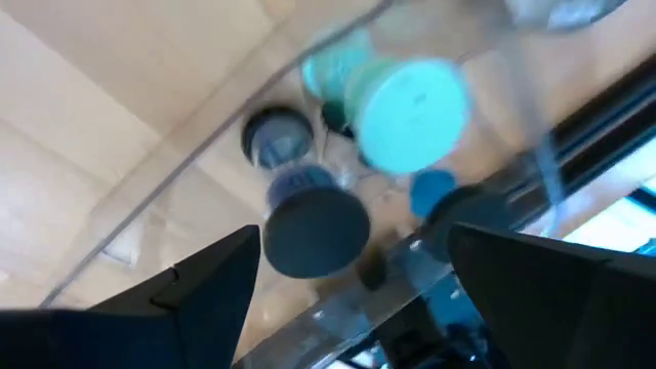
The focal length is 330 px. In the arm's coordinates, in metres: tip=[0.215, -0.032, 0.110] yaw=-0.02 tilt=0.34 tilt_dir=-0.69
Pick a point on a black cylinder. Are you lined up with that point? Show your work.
Black cylinder: at (315, 231)
Where the gripper would land: (332, 189)
Gap right in the picture ≈ -0.009 m
Gap up in the picture ≈ -0.017 m
Picture right, in the arm's axes = (cos(yaw), sin(yaw)) = (cos(-0.02), sin(-0.02)) = (1.000, -0.020)
Picture up, in the arm's axes = (-sin(yaw), cos(yaw)) = (0.020, 1.000)
Move = gap right × picture right + gap up × picture up = -0.009 × (1.000, -0.020) + (-0.017) × (0.020, 1.000) = (-0.009, -0.017) m
Goal = tip + move = (0.215, -0.032) + (-0.009, -0.017) = (0.206, -0.049) m
Length of the move = √((-0.009)² + (-0.017)²) = 0.019 m
Lined up (within 0.02 m)? 0.019 < 0.02, so yes
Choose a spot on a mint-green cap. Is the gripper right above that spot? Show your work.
Mint-green cap: at (407, 113)
Where the gripper would land: (332, 189)
Gap right in the picture ≈ 0.026 m
Gap up in the picture ≈ 0.031 m
Picture right, in the arm's axes = (cos(yaw), sin(yaw)) = (cos(-0.02), sin(-0.02)) = (1.000, -0.020)
Picture up, in the arm's axes = (-sin(yaw), cos(yaw)) = (0.020, 1.000)
Move = gap right × picture right + gap up × picture up = 0.026 × (1.000, -0.020) + 0.031 × (0.020, 1.000) = (0.027, 0.030) m
Goal = tip + move = (0.215, -0.032) + (0.027, 0.030) = (0.242, -0.002) m
Length of the move = √(0.027² + 0.030²) = 0.040 m
Lined up (within 0.02 m)? 0.040 ≥ 0.02, so no
